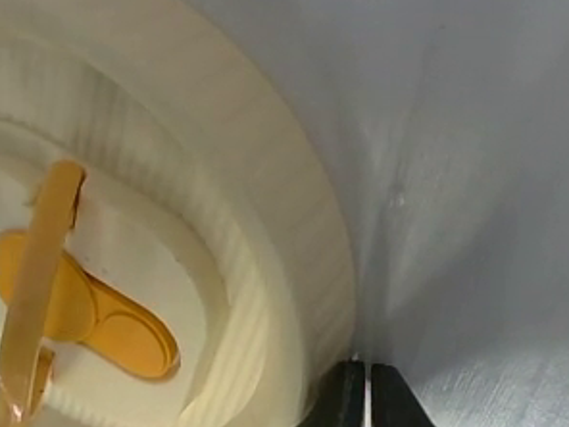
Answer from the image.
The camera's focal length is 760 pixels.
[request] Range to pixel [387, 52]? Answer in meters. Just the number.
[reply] 0.118
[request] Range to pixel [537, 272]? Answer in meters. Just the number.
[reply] 0.122
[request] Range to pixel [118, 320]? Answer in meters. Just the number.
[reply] 0.145
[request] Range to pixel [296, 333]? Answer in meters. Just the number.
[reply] 0.128
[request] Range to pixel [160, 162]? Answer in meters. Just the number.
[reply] 0.134
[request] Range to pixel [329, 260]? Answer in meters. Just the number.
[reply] 0.132
